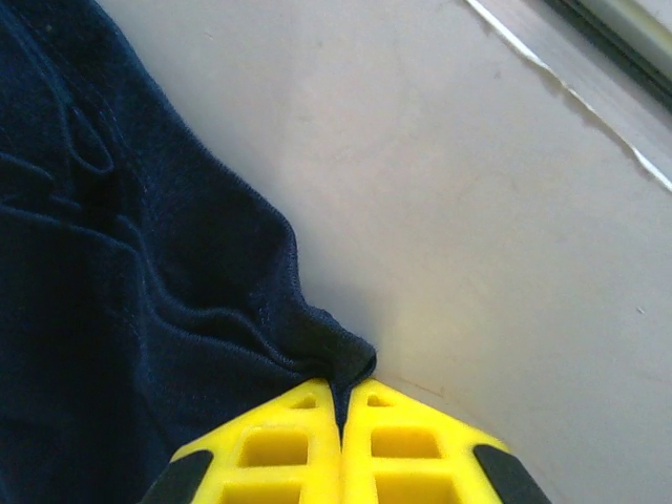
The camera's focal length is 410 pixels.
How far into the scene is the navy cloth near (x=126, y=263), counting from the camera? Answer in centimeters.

10.8 centimeters.

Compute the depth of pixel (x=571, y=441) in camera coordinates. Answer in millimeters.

84 millimeters.

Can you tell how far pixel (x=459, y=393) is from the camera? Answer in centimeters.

8.9 centimeters.

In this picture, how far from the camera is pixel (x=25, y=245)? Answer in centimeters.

10.7 centimeters.

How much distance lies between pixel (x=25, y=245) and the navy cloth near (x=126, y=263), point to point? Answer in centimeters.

2.7 centimeters.

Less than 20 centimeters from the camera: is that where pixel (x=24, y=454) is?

Yep.

